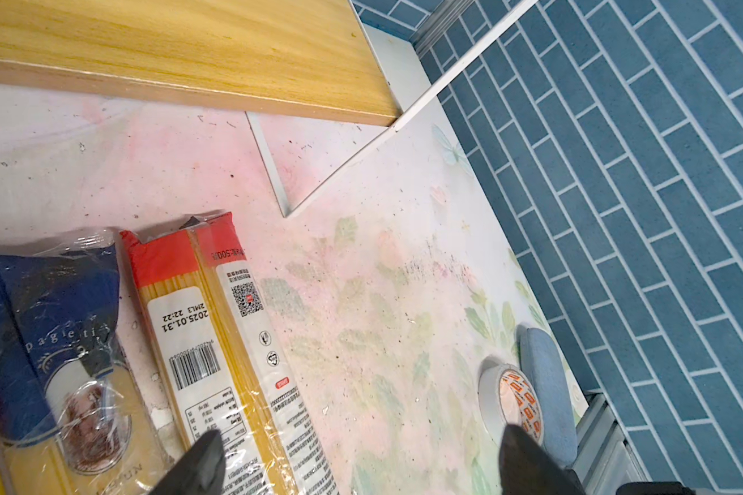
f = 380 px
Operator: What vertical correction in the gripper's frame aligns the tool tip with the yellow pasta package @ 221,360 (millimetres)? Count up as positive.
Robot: -108
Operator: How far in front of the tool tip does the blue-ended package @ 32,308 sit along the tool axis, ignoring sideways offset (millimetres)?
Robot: 98
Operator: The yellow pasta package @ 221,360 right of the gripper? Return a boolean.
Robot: false
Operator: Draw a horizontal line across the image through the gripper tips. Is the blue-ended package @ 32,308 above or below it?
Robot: above
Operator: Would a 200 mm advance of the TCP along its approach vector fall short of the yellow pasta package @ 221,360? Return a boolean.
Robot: false
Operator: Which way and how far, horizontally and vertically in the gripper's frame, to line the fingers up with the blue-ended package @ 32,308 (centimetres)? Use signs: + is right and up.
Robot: -17.6, -4.5
